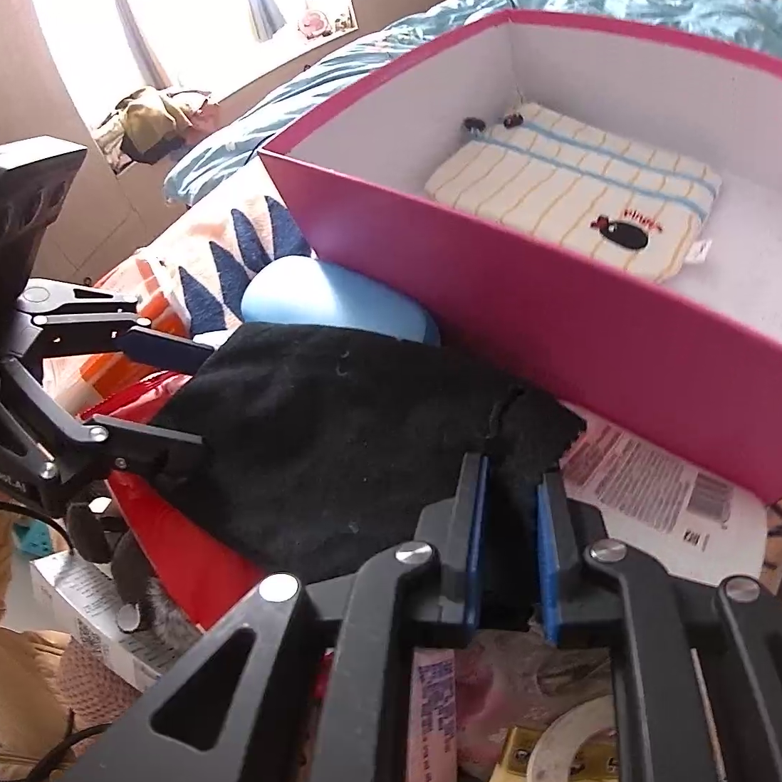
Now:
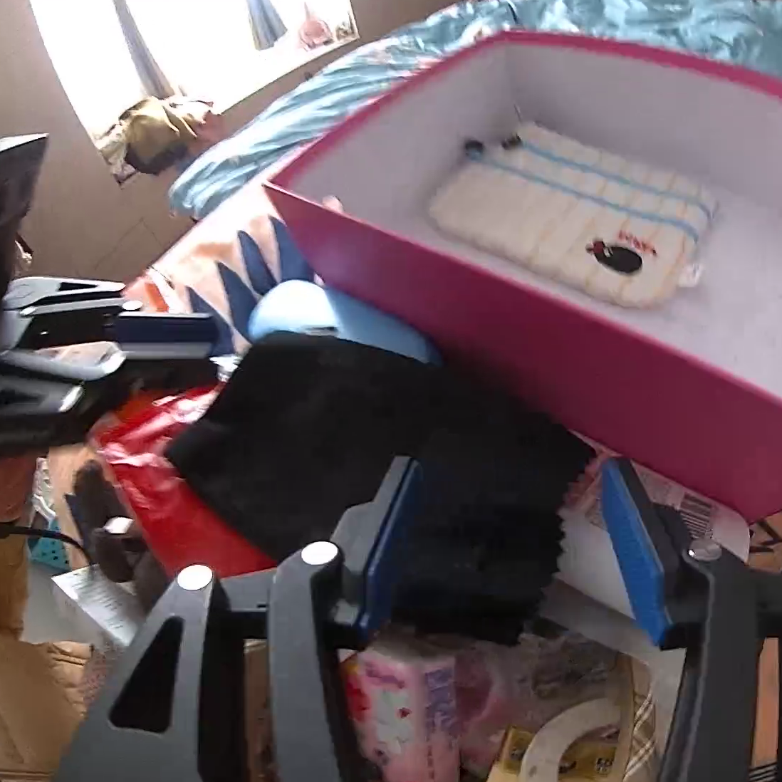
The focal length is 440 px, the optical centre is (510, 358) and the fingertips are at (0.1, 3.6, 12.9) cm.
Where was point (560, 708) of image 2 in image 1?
[570, 706]
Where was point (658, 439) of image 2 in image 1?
[670, 414]
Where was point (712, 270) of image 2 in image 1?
[719, 250]
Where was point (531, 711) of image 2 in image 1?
[536, 709]
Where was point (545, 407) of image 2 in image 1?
[551, 383]
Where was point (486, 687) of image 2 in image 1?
[486, 682]
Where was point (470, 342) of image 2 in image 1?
[475, 316]
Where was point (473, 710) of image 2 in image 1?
[471, 707]
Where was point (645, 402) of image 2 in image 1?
[663, 367]
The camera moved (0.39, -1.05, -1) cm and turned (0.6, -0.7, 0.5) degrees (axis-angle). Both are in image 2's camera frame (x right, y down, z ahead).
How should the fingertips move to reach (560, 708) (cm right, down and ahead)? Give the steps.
Match in image 1: (570, 706)
Lens distortion: too large to triangulate
Depth by eye: about 11.7 cm
Right of the camera: about 1.8 cm
Down from the camera: about 12.3 cm
From the fingertips = (right, down, depth) - fingertips = (1.8, 12.3, 11.7) - (0.1, 3.6, 12.9) = (1.7, 8.7, -1.2) cm
Between the fingers? no
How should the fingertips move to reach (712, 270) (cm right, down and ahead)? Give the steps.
Match in image 1: (719, 250)
Lens distortion: too large to triangulate
Depth by eye: about 25.2 cm
Right of the camera: about 12.7 cm
Down from the camera: about -5.5 cm
From the fingertips = (right, down, depth) - fingertips = (12.7, -5.5, 25.2) - (0.1, 3.6, 12.9) = (12.6, -9.1, 12.3) cm
Between the fingers? no
